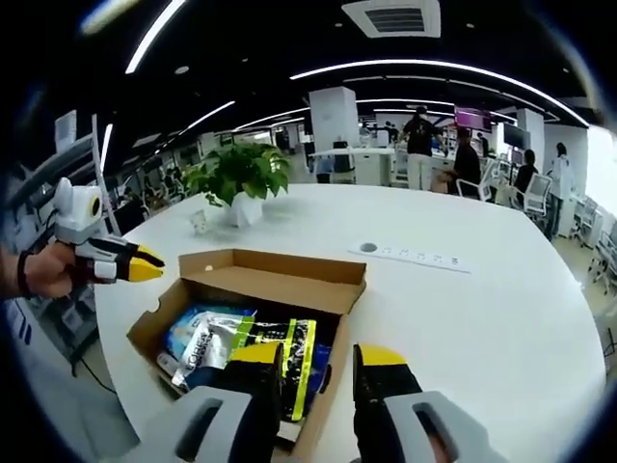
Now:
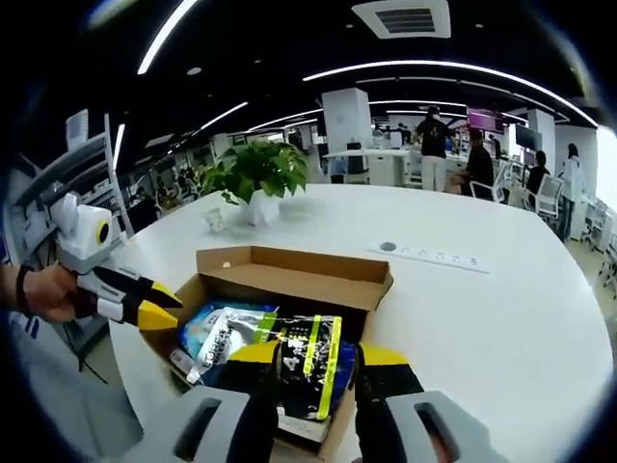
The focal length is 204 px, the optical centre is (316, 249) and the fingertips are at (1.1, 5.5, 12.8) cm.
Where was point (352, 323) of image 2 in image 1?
[325, 327]
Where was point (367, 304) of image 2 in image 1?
[342, 307]
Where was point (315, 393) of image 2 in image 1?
[291, 394]
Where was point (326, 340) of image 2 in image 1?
[301, 344]
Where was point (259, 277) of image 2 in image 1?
[240, 280]
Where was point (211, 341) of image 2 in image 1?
[194, 345]
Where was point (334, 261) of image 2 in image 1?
[313, 264]
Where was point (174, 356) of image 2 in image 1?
[161, 359]
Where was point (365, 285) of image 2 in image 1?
[342, 287]
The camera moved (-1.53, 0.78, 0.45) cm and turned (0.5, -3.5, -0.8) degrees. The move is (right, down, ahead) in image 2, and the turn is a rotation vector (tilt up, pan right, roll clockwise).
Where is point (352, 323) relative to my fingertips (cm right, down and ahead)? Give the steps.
Match in image 1: (325, 327)
Lens distortion: too large to triangulate
Depth ≈ 21.2 cm
Right of the camera ≈ 3.9 cm
Down from the camera ≈ 8.2 cm
Offset = (right, down, depth) - fingertips = (3.9, 8.2, 21.2) - (1.1, 5.5, 12.8) = (2.8, 2.7, 8.4) cm
Between the fingers? no
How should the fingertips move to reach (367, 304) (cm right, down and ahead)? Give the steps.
Match in image 1: (342, 307)
Lens distortion: too large to triangulate
Depth ≈ 21.8 cm
Right of the camera ≈ 5.7 cm
Down from the camera ≈ 6.2 cm
Offset = (right, down, depth) - fingertips = (5.7, 6.2, 21.8) - (1.1, 5.5, 12.8) = (4.6, 0.7, 9.0) cm
Between the fingers? no
